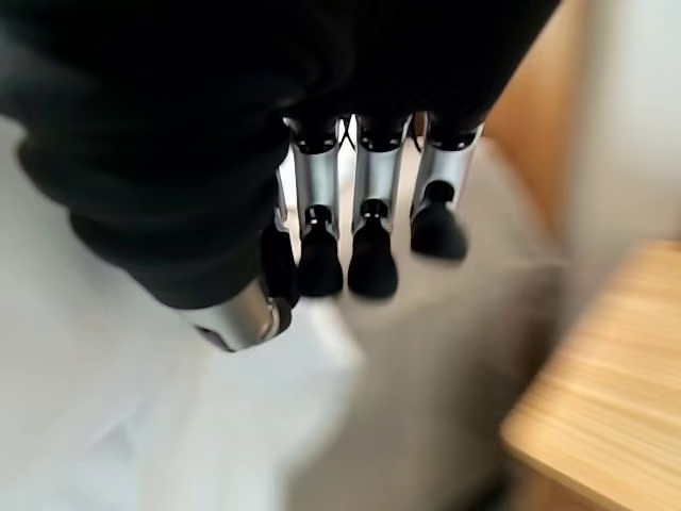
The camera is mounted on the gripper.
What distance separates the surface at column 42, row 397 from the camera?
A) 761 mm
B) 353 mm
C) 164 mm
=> C
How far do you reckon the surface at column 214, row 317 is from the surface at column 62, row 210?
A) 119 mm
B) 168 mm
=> B
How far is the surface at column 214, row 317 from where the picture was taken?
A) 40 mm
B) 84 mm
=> B
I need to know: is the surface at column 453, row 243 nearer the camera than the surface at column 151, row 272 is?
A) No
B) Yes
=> A
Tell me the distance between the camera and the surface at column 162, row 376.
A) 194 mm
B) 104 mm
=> A
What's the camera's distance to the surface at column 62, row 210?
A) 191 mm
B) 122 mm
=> A
